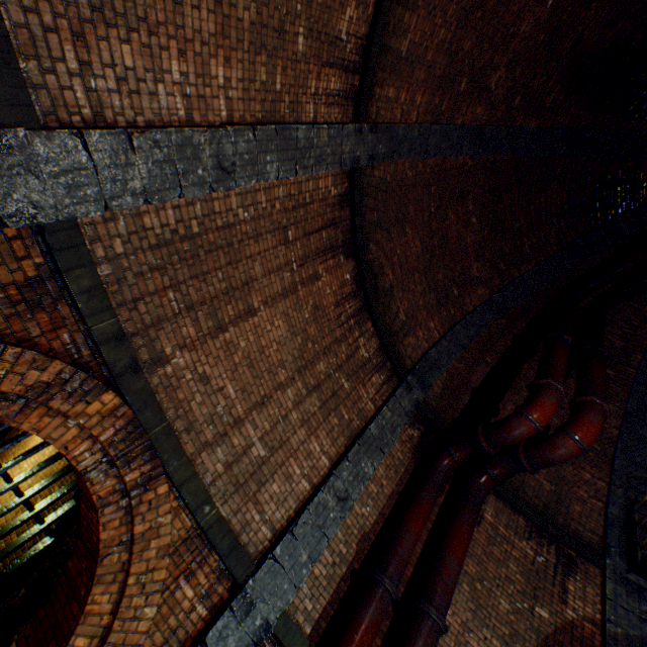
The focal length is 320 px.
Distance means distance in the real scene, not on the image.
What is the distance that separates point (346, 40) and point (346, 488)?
7089mm

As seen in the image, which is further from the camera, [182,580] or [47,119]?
[182,580]

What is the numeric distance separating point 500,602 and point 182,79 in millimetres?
9297

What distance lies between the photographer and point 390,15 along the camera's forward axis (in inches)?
203

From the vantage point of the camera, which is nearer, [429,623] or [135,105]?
[135,105]

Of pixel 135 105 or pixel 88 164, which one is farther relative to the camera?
pixel 135 105

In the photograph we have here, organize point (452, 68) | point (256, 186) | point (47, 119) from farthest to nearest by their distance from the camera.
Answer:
point (452, 68) → point (256, 186) → point (47, 119)

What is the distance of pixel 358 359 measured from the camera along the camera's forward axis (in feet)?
22.8

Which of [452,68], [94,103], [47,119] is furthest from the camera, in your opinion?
[452,68]

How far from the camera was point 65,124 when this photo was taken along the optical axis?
2.70 meters

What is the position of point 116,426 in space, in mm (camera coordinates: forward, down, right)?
(3488, 1106, -2229)

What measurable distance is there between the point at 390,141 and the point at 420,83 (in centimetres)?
132

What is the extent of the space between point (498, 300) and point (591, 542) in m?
6.07

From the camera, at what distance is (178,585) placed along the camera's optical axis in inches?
154

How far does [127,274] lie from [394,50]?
586 centimetres

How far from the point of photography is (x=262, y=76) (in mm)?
3963

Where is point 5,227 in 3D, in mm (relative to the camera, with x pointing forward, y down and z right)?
(2543, -751, -2499)

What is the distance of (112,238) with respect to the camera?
3.28 meters

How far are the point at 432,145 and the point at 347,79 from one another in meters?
3.16

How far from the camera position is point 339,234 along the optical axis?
21.1ft

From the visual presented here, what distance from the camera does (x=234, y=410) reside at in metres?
4.73

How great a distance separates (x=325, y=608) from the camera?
485 cm

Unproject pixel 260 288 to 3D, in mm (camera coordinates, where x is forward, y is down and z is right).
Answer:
(5020, -541, -980)
